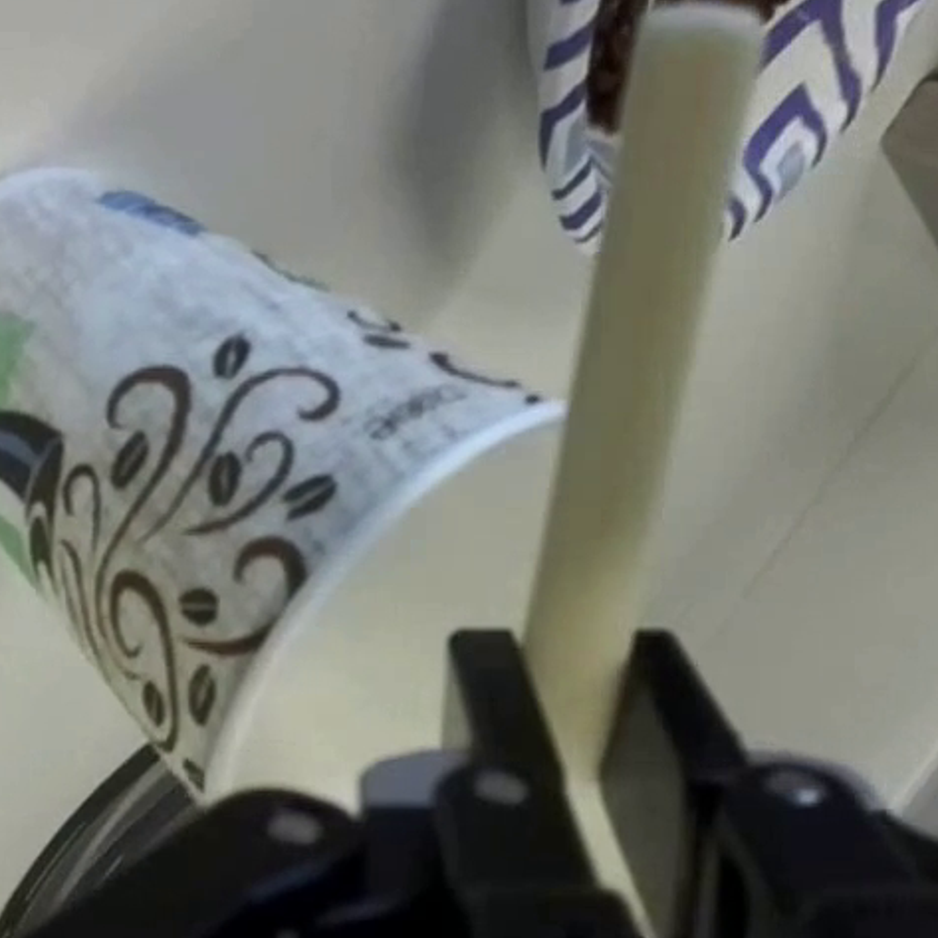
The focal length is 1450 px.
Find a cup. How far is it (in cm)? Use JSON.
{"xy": [244, 470], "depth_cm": 19.4}
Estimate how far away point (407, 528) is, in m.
0.185
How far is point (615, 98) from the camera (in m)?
0.350
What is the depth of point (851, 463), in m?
0.623
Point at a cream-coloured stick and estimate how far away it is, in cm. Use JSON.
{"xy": [693, 74], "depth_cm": 12.7}
